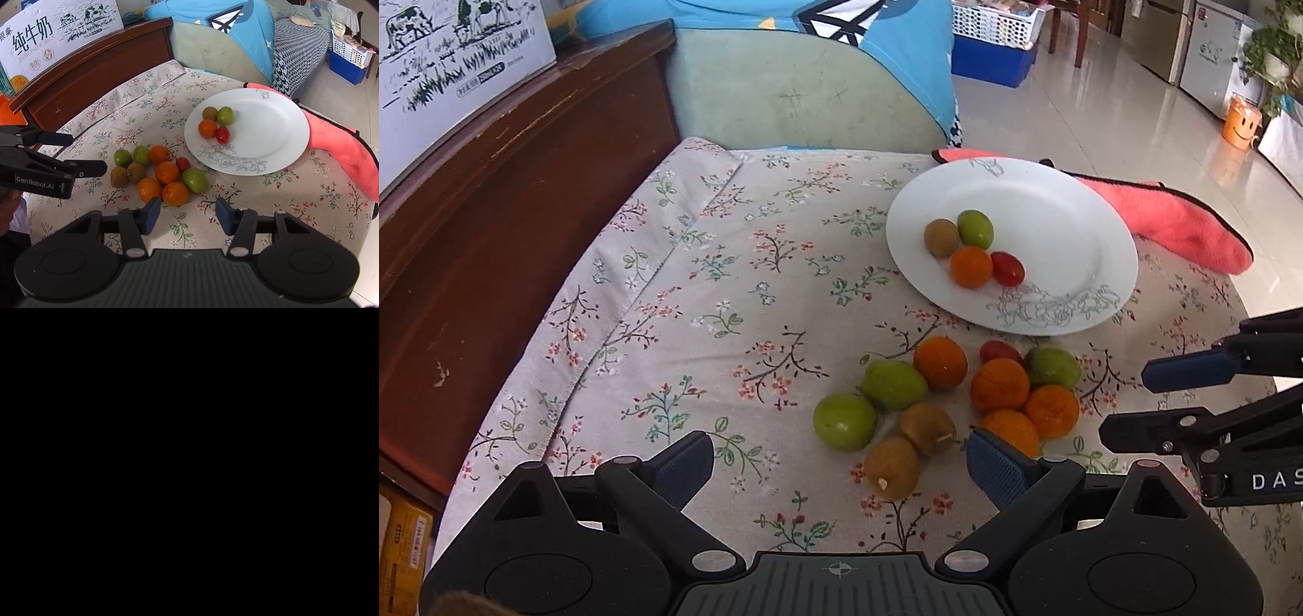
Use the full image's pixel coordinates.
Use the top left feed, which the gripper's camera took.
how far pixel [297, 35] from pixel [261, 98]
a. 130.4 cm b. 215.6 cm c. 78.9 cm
c
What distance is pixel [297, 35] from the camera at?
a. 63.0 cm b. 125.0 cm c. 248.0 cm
a
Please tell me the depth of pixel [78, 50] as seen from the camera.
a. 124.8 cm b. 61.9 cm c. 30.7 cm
c
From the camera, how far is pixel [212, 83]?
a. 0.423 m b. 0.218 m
a
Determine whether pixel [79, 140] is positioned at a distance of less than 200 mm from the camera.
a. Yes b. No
b
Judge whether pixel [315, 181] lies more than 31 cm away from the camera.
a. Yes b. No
b
